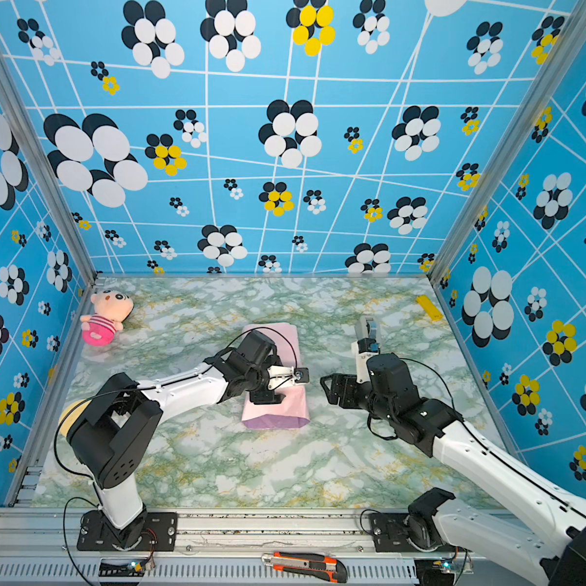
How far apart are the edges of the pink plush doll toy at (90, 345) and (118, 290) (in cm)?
17.5
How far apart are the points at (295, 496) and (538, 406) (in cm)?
60.8
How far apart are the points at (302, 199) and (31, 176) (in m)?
0.74
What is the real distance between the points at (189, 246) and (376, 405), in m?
0.77
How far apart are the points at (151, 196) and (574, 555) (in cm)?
107.9
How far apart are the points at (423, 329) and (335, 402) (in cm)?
50.2
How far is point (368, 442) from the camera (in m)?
0.88
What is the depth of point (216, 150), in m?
0.94
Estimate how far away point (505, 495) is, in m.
0.47
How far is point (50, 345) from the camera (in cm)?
104.1
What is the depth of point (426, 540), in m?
0.66
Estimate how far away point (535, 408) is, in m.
0.85
